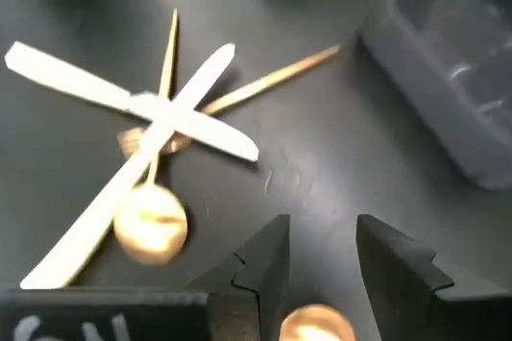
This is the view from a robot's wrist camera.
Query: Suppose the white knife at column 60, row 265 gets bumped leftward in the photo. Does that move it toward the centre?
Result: No.
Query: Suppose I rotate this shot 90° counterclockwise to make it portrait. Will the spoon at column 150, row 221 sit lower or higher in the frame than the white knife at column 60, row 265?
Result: Higher.
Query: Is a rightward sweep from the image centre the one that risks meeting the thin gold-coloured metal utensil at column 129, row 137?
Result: No.
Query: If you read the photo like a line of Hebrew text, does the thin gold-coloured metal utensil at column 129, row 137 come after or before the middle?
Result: After.
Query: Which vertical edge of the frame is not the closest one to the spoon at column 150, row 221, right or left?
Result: Right.
